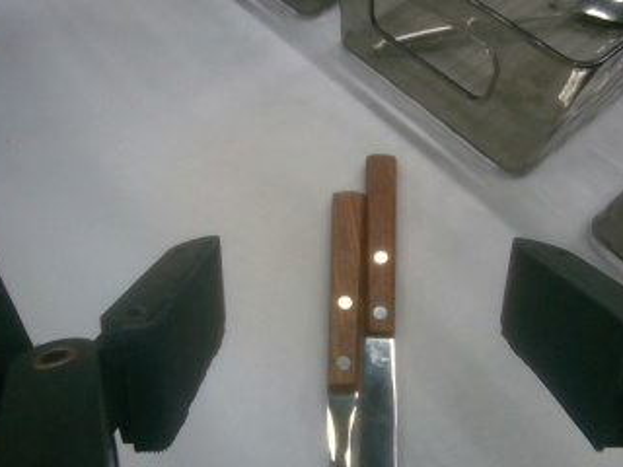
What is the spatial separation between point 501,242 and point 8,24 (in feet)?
1.217

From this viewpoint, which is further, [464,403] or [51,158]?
[51,158]

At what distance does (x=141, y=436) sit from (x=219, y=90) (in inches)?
9.41

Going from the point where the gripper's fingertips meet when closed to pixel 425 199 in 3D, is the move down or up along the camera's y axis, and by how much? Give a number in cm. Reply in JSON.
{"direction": "up", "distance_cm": 2.5}

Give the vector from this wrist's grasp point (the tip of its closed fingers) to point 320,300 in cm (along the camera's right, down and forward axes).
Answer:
(-0.8, 2.5, 8.9)

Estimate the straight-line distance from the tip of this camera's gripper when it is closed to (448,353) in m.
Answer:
0.099

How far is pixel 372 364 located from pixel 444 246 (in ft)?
0.231

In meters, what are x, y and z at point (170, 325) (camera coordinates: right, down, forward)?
(-0.023, 0.015, 0.071)

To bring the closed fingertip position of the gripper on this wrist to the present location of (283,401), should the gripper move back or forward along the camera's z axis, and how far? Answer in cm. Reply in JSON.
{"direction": "forward", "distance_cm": 7.0}

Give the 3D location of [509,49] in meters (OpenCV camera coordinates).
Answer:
(0.083, -0.077, 0.175)

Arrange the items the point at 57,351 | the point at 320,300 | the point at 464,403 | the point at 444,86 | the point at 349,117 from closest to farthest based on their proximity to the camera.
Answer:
the point at 57,351 < the point at 464,403 < the point at 320,300 < the point at 444,86 < the point at 349,117

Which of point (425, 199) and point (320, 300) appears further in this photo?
point (425, 199)

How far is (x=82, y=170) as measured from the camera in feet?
0.820

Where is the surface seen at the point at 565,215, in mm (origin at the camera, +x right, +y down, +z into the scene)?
(130, -9, 211)

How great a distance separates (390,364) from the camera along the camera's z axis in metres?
0.180

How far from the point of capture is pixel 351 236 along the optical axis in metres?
0.203

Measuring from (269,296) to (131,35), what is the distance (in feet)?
0.733

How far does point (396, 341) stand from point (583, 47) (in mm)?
225

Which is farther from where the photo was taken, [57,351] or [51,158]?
[51,158]

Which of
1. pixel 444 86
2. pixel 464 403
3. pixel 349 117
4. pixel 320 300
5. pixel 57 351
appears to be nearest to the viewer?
pixel 57 351

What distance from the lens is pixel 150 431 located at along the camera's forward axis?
0.068 meters

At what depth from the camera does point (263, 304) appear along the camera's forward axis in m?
0.203

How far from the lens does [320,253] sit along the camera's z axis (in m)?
0.213

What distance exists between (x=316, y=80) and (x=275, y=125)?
0.142 feet

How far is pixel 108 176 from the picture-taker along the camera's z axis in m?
0.246

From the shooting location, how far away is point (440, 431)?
171 millimetres

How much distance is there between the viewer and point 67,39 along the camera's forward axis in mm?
304
